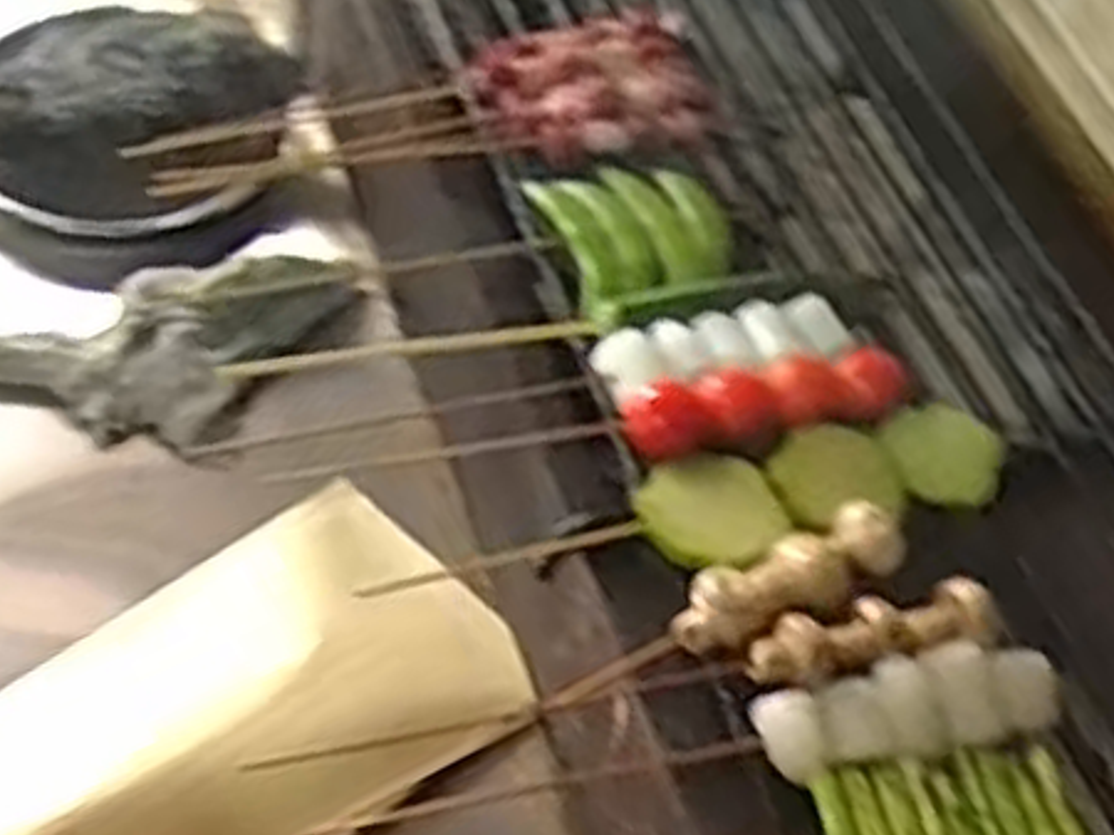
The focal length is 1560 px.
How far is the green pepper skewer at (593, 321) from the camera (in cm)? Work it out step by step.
Edge pixels: (223, 359), (735, 231)
Physical size ≈ 19.9 cm
Size in the image = √((735 − 223)² + (359 − 231)²) = 528 px
Distance from the camera = focal length × physical size ÷ size in the image = 1560 × 19.9 ÷ 528 = 58.8 cm
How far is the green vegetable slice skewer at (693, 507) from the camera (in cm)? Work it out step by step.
Edge pixels: (386, 584), (1005, 446)
Physical size ≈ 21.3 cm
Size in the image = √((1005 − 386)² + (584 − 446)²) = 634 px
Distance from the camera = focal length × physical size ÷ size in the image = 1560 × 21.3 ÷ 634 = 52.4 cm
